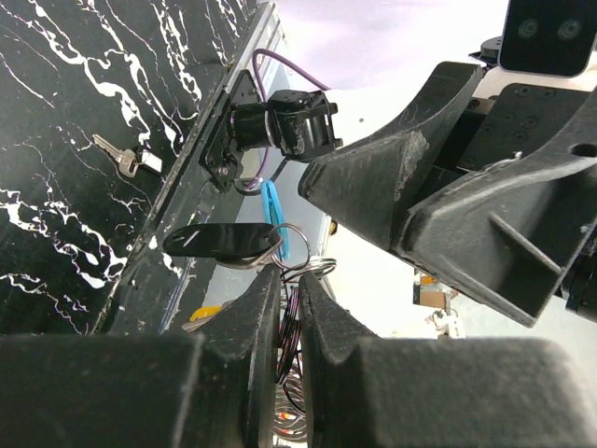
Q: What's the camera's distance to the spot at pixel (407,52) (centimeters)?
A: 68.3cm
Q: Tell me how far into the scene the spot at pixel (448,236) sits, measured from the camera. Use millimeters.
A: 95mm
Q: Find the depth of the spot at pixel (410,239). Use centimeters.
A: 9.3cm
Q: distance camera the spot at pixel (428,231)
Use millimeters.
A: 91mm
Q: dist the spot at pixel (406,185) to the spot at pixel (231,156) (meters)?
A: 0.363m
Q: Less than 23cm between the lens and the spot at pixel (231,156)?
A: no
